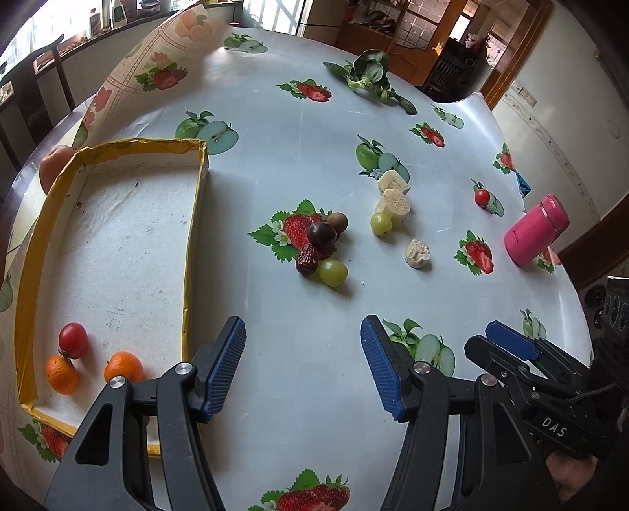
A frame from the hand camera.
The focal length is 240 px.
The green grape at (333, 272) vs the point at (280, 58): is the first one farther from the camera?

No

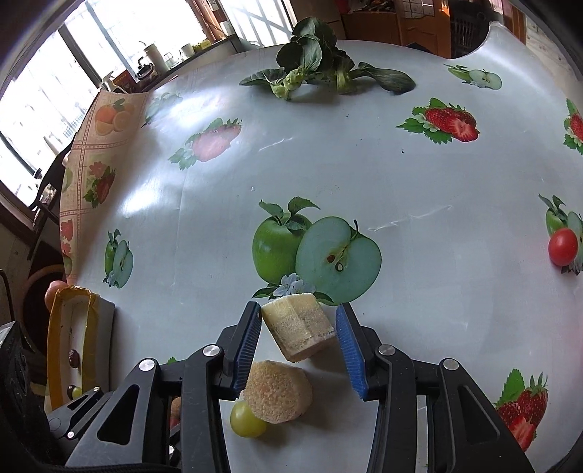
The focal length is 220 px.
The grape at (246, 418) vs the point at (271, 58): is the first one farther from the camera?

No

